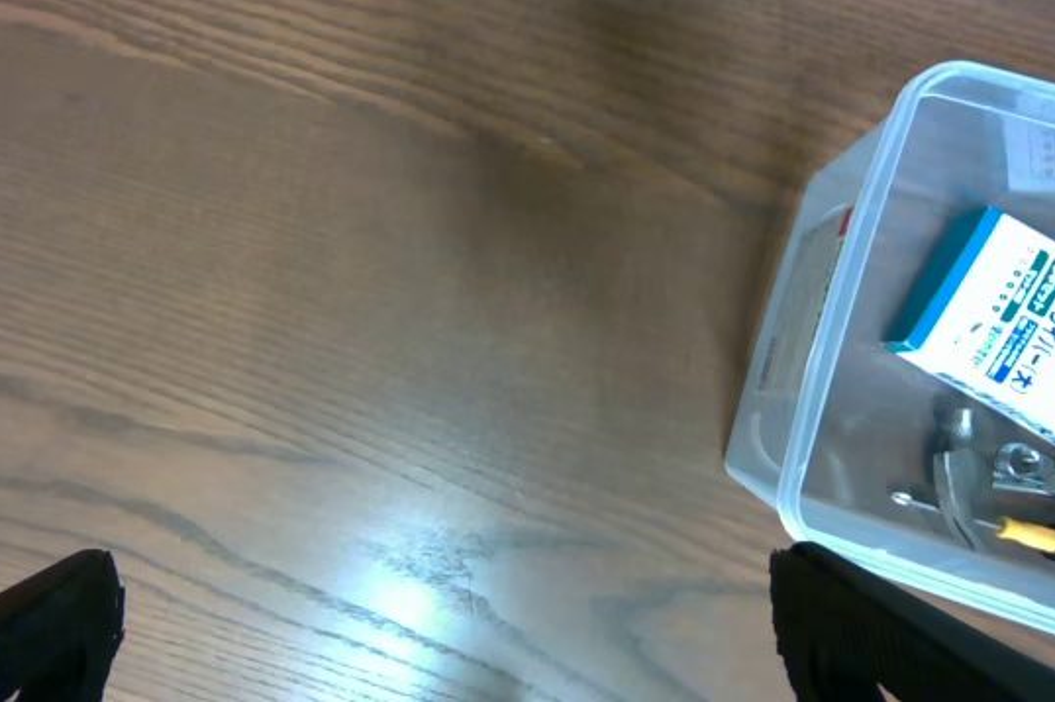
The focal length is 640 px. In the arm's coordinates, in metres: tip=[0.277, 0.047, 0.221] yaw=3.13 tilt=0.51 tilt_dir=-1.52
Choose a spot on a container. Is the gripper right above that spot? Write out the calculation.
Container: pixel (979, 144)
Going straight down, the gripper lands at: (480, 442)
Error right in the picture ≈ 0.215 m
Error up in the picture ≈ 0.137 m
Picture right, in the arm's axes = (cos(yaw), sin(yaw)) = (cos(3.13), sin(3.13)) = (-1.000, 0.012)
Picture up, in the arm's axes = (-sin(yaw), cos(yaw)) = (-0.012, -1.000)
Move = error right × picture right + error up × picture up = 0.215 × (-1.000, 0.012) + 0.137 × (-0.012, -1.000) = (-0.217, -0.134) m
New position = tip + move = (0.277, 0.047) + (-0.217, -0.134) = (0.060, -0.087) m
Distance to move = √((-0.217)² + (-0.134)²) = 0.255 m
Lined up (within 0.02 m)? 0.255 ≥ 0.02, so no
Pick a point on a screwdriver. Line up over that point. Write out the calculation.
Screwdriver: pixel (1022, 534)
Going straight down, the gripper lands at: (480, 442)
Error right in the picture ≈ 0.264 m
Error up in the picture ≈ -0.041 m
Picture right, in the arm's axes = (cos(yaw), sin(yaw)) = (cos(3.13), sin(3.13)) = (-1.000, 0.012)
Picture up, in the arm's axes = (-sin(yaw), cos(yaw)) = (-0.012, -1.000)
Move = error right × picture right + error up × picture up = 0.264 × (-1.000, 0.012) + (-0.041) × (-0.012, -1.000) = (-0.264, 0.044) m
New position = tip + move = (0.277, 0.047) + (-0.264, 0.044) = (0.013, 0.091) m
Distance to move = √((-0.264)² + 0.044²) = 0.268 m
Already lined up (within 0.02 m)? 0.268 ≥ 0.02, so no
